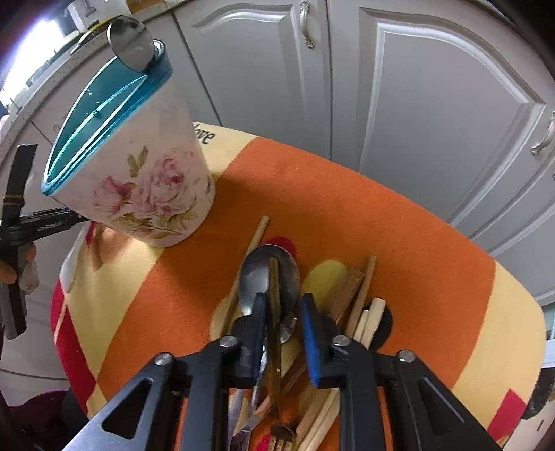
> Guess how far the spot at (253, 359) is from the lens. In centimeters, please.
7.1 centimeters, roughly.
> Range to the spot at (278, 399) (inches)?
Somewhere near 4.1 inches.
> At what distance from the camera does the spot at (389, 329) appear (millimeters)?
It's about 118 millimeters away.
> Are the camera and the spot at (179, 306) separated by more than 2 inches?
Yes.
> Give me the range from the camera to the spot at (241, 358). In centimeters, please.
Estimated at 7.2 centimeters.
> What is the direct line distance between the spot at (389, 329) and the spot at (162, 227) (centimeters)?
Somewhere around 17.1 centimeters.
